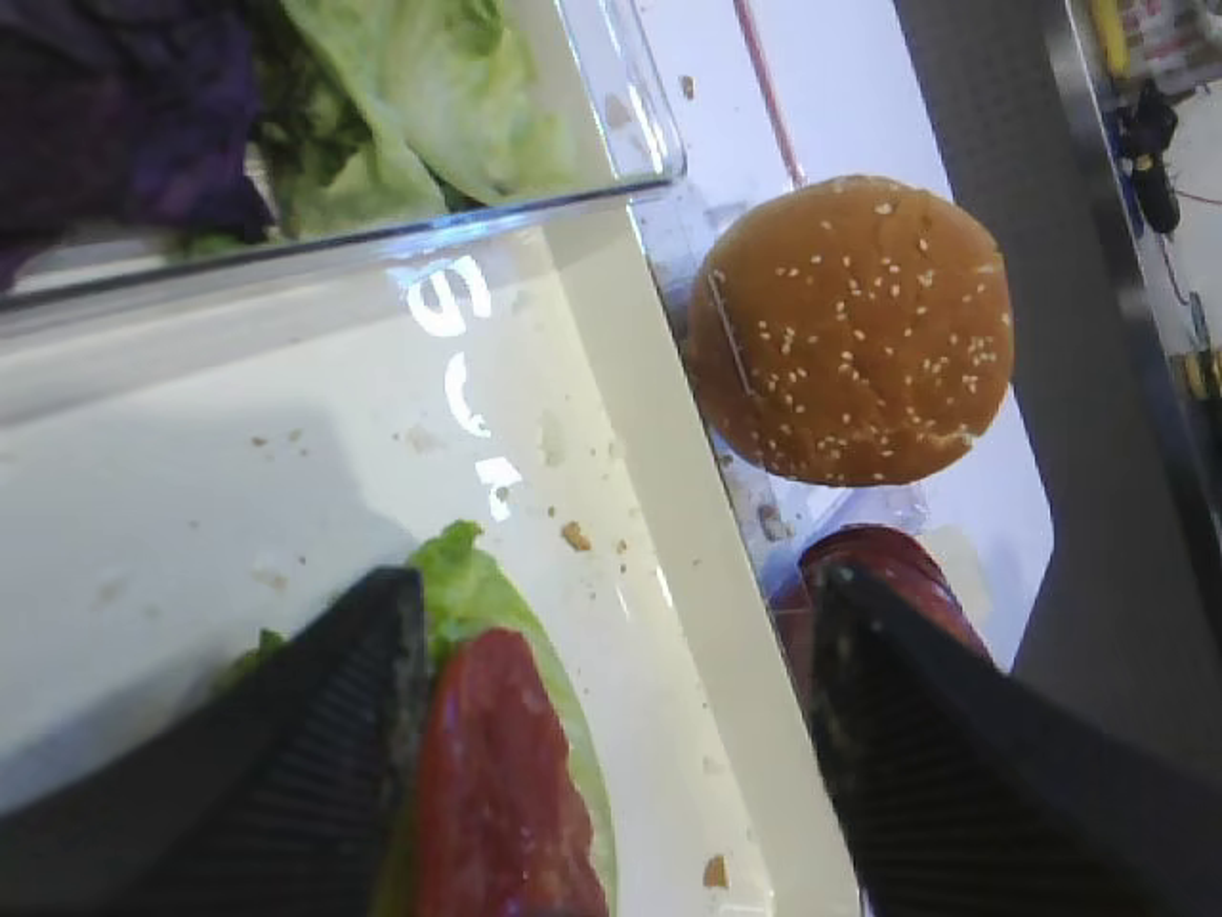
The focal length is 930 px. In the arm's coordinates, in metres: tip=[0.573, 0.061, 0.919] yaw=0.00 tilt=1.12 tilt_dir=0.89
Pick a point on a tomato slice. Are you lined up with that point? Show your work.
Tomato slice: pixel (503, 820)
Going straight down, the gripper lands at: (255, 683)
Offset right in the image ~ 0.021 m
Offset up in the image ~ -0.022 m
Image right, in the arm's axes = (cos(yaw), sin(yaw)) = (cos(0.00), sin(0.00)) = (1.000, 0.000)
Image up, in the arm's axes = (-sin(yaw), cos(yaw)) = (0.000, 1.000)
Move = offset right * image right + offset up * image up = 0.021 * (1.000, 0.000) + (-0.022) * (0.000, 1.000) = (0.021, -0.022) m
New position = tip + move = (0.573, 0.061) + (0.021, -0.022) = (0.594, 0.039) m
Length of the move = sqrt(0.021**2 + (-0.022)**2) = 0.030 m
Lined up (within 0.02 m)? 0.030 >= 0.02, so no
